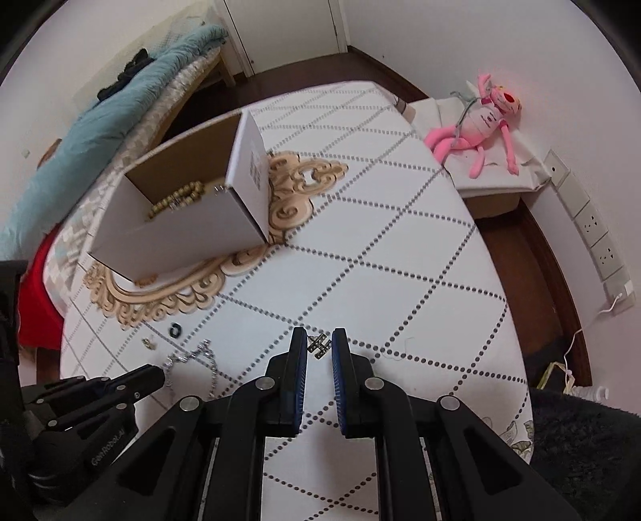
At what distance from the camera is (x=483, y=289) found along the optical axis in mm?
153

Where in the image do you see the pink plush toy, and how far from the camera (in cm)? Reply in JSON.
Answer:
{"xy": [481, 124], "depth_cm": 48.4}

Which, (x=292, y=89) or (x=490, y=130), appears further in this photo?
(x=292, y=89)

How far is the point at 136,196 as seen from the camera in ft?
0.789

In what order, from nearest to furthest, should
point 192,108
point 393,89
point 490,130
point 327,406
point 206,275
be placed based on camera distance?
point 327,406 < point 206,275 < point 490,130 < point 393,89 < point 192,108

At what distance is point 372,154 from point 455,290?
0.160 metres

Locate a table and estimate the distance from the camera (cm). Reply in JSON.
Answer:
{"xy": [401, 257], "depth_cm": 17.8}

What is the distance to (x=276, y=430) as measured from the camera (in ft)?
0.201

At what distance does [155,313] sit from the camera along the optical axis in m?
0.201

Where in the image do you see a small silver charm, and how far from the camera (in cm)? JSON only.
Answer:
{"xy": [319, 345], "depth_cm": 16.3}

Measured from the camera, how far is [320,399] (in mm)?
147

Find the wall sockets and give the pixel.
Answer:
(593,237)

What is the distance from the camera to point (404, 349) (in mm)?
150

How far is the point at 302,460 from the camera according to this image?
13.0 centimetres

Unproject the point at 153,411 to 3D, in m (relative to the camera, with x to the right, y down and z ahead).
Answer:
(-0.149, 0.125, 0.159)

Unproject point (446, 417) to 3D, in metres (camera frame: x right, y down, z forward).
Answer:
(0.036, 0.041, 0.054)

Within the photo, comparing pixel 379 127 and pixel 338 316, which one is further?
pixel 379 127

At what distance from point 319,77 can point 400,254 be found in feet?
5.702

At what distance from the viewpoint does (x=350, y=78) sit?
1.219 meters

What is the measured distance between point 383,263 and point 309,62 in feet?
7.294

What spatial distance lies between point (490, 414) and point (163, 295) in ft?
0.965
